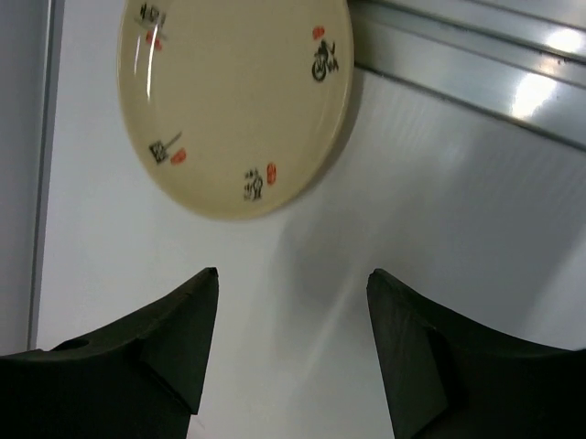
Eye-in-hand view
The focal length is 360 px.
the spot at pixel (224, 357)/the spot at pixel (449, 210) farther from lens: The spot at pixel (224, 357).
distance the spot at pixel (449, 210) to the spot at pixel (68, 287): 33 cm.
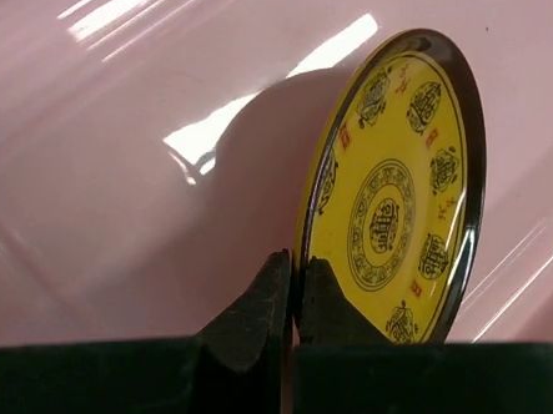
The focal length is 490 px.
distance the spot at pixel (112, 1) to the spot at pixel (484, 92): 18 cm.
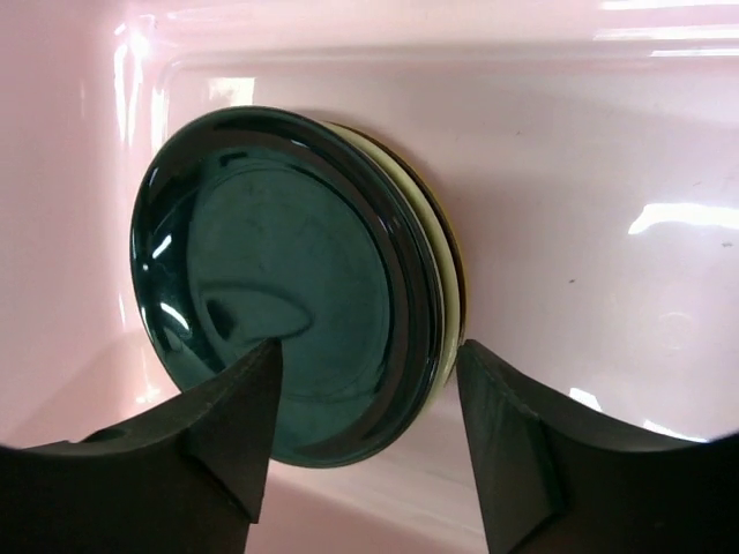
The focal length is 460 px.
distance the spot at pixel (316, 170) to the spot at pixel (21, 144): 18 cm.
